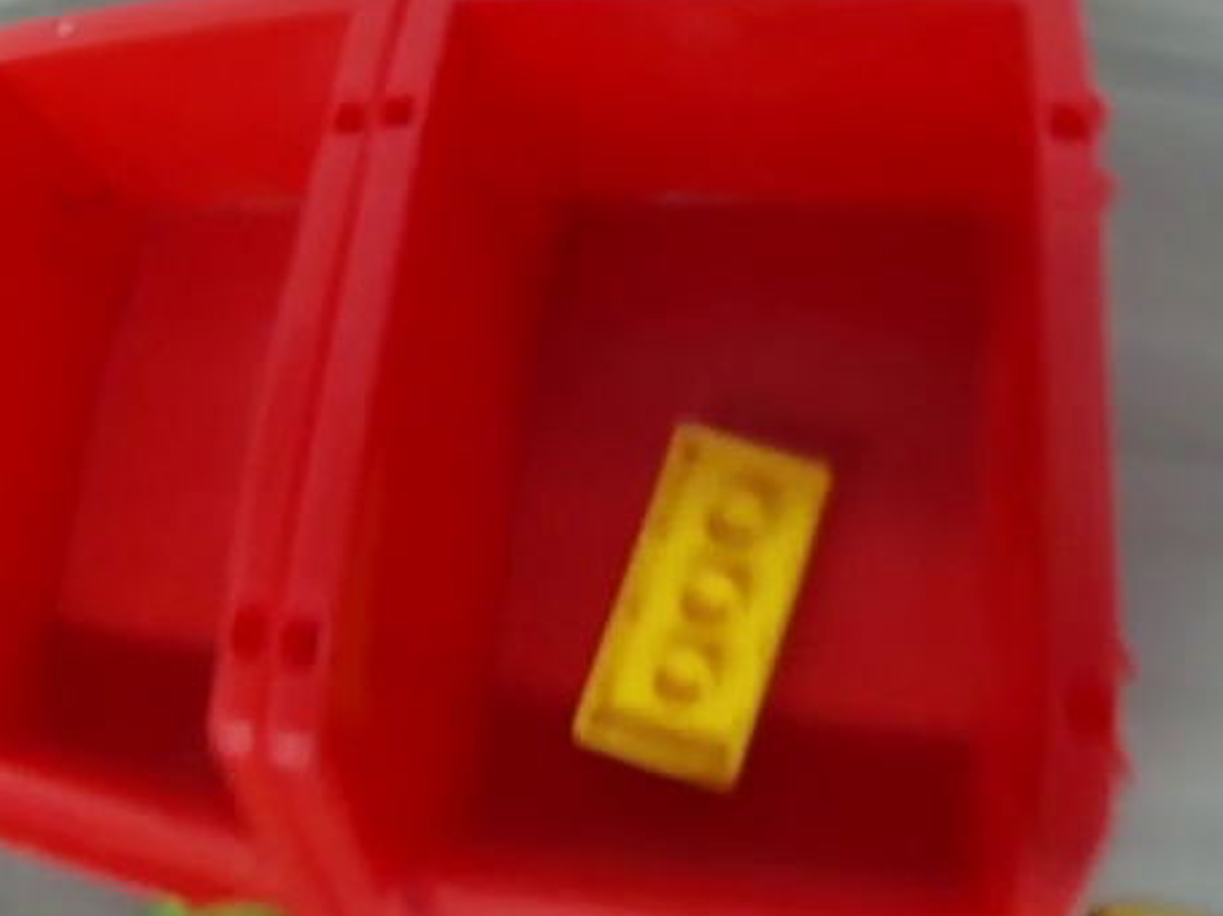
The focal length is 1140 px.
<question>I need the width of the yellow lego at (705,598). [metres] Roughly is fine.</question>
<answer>Best guess: 0.03 m.</answer>
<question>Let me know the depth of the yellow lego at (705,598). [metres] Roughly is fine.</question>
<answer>0.21 m, roughly.</answer>
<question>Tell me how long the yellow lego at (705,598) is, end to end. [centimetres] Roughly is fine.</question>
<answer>close to 7 cm</answer>
